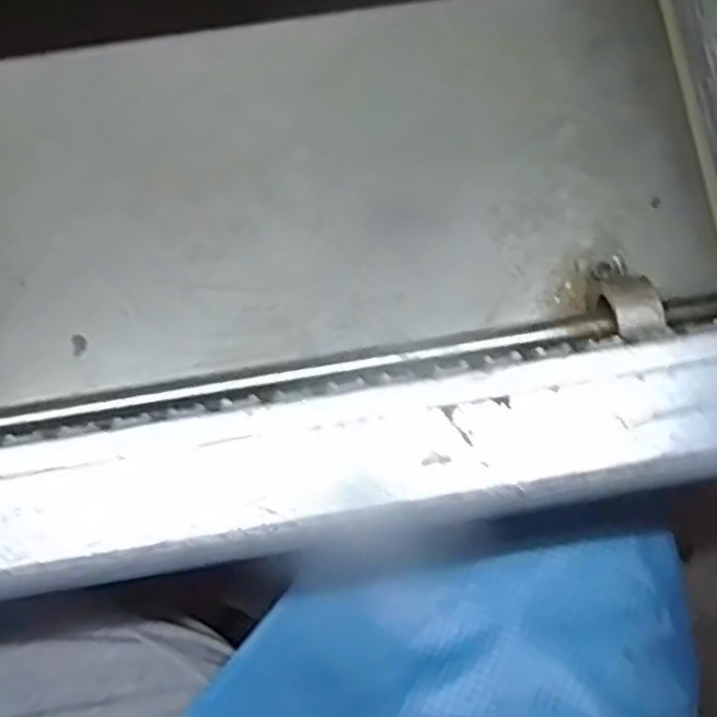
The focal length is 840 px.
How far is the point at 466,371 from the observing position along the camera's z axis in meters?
0.296

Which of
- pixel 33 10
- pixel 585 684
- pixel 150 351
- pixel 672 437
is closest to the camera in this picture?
pixel 672 437

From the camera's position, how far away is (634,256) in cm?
40.4

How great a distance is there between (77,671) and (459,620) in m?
0.225

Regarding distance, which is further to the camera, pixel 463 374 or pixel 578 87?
pixel 578 87

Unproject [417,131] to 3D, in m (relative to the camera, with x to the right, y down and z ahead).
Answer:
(0.031, -0.118, 0.422)

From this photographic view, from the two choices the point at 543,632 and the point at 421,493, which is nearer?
the point at 421,493

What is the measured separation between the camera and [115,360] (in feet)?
1.365

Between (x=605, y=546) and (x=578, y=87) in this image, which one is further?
(x=605, y=546)

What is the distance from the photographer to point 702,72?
29.9 cm

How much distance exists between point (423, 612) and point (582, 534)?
10.4 centimetres

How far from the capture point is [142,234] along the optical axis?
1.378ft

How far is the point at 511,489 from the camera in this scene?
288 mm

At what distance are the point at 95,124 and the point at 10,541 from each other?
0.219 m

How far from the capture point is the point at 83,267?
0.422 meters

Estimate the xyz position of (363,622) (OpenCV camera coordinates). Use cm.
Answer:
(0.5, 14.6, 49.5)

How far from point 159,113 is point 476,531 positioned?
0.964 ft

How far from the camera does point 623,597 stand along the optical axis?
49.2 cm

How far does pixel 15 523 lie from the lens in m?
0.292

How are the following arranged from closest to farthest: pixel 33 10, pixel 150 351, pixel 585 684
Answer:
pixel 150 351 < pixel 585 684 < pixel 33 10

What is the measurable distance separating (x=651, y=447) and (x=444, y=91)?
0.225 m

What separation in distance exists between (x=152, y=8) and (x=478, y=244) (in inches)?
12.34

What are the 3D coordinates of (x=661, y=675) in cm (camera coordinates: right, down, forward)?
(17.5, 17.9, 49.3)
